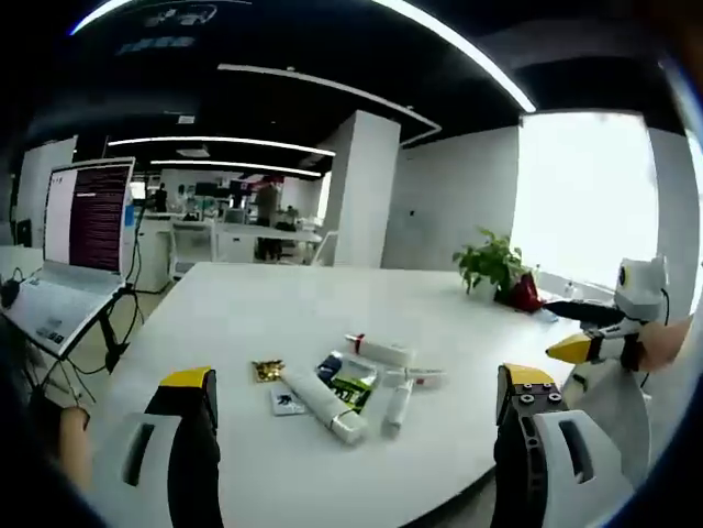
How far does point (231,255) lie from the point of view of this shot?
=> Roughly 2.18 meters.
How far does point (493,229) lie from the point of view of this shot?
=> Roughly 2.43 meters.
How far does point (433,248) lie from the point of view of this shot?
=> Roughly 3.32 meters.
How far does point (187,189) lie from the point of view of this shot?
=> Roughly 4.50 meters.
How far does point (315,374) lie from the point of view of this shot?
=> Roughly 0.38 meters.
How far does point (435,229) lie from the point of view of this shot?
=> Roughly 3.30 meters.
